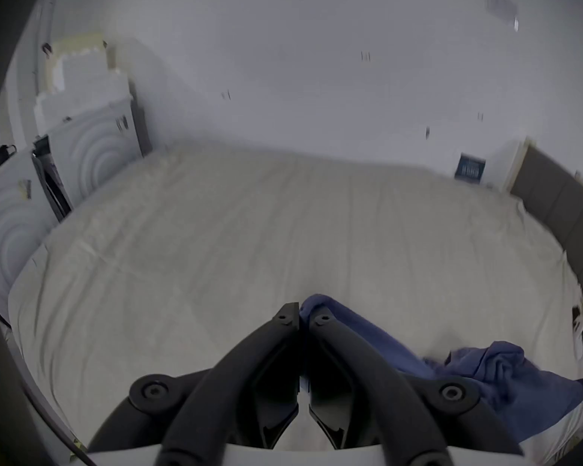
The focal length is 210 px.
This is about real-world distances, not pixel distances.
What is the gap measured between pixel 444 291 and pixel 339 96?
0.84 m

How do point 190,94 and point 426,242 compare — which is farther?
point 190,94

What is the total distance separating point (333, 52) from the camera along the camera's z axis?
0.65m

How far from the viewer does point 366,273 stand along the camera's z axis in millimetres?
432

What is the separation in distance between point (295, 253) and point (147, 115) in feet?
4.32

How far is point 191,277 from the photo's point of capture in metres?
0.41

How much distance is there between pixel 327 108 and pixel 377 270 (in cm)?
74.4

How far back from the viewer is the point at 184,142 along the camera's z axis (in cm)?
106.9

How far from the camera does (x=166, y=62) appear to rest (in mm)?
768

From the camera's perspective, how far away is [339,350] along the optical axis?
0.07m

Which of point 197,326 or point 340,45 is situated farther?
point 340,45

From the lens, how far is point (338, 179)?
0.74 meters

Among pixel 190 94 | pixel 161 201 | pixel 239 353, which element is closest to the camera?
pixel 239 353

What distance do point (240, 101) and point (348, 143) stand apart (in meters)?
0.56

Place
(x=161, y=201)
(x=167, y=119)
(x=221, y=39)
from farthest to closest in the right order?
(x=167, y=119) > (x=221, y=39) > (x=161, y=201)

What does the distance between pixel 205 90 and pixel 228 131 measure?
256 millimetres

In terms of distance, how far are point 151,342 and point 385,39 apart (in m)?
1.20

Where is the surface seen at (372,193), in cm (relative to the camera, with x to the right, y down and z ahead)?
(27.2, -13.2, 67.4)

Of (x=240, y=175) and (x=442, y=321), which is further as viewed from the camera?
(x=240, y=175)

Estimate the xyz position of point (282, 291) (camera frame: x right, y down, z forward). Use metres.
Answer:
(-0.019, 0.113, 0.400)

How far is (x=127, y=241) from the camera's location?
1.545 ft

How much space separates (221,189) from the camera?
2.190ft

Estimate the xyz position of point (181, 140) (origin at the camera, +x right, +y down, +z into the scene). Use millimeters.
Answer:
(-669, -531, 1079)
